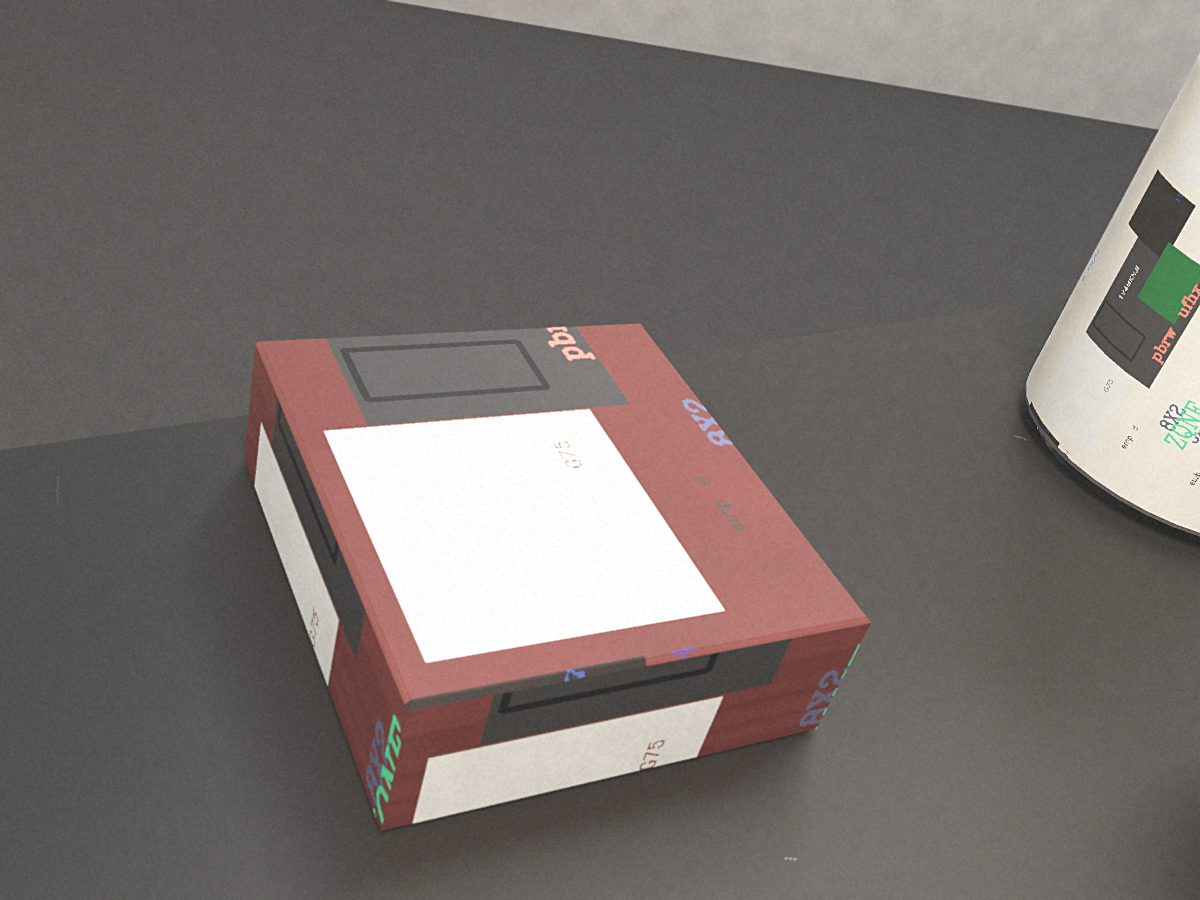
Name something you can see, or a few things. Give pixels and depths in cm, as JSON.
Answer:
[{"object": "box", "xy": [533, 562], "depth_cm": 19.0}]

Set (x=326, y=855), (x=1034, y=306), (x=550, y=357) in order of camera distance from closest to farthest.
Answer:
(x=326, y=855)
(x=550, y=357)
(x=1034, y=306)

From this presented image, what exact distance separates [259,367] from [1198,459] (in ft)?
0.64

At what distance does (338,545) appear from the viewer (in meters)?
0.18

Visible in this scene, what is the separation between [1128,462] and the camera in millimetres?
283

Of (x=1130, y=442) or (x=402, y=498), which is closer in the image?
(x=402, y=498)

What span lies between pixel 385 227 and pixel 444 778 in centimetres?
169.4

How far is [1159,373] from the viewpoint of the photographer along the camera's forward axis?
272 mm

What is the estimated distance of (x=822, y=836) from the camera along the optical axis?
0.20 meters

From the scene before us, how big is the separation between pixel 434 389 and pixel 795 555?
66 mm

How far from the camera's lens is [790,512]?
0.26 m

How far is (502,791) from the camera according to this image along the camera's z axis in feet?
0.61

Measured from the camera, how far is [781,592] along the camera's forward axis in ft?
0.65

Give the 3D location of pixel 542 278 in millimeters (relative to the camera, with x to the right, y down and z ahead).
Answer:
(-80, -240, 1802)

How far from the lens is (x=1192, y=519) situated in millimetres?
281

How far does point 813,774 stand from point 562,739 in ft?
0.16

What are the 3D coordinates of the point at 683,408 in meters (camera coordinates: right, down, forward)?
(0.015, -0.007, 0.232)

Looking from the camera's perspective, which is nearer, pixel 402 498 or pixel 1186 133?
pixel 402 498
